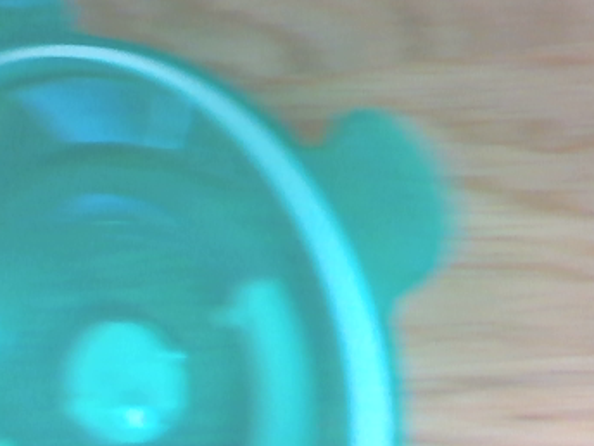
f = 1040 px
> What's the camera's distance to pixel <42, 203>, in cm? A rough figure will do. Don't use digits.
twenty-six centimetres
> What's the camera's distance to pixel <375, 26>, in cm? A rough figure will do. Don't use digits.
twenty-three centimetres
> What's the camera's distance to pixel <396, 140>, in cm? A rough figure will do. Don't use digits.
twenty-three centimetres
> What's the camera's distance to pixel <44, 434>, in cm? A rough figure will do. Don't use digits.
twenty-five centimetres
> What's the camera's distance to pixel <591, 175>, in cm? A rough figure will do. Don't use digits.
twenty-one centimetres
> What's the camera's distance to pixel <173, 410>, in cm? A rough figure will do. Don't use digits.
twenty-four centimetres
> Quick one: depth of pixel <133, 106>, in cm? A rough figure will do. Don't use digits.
twenty-four centimetres
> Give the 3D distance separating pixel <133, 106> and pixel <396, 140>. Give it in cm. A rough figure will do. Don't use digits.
six centimetres
